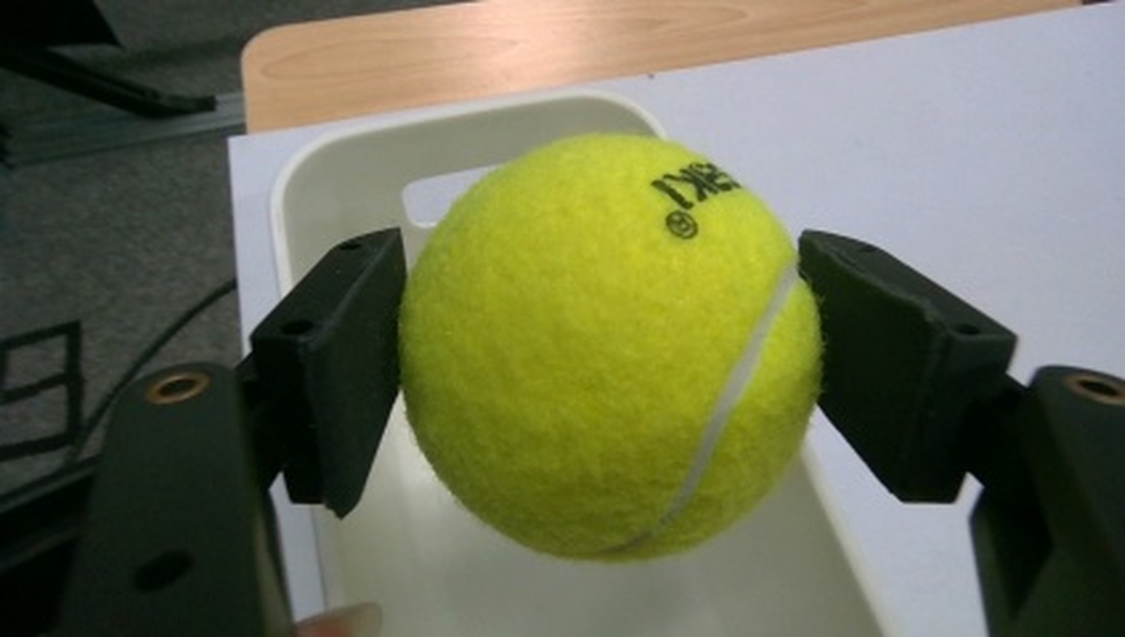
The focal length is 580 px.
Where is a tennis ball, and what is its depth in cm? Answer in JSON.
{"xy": [611, 325], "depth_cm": 7.5}
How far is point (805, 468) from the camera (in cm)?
11.6
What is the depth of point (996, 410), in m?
0.072
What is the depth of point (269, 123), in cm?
29.2
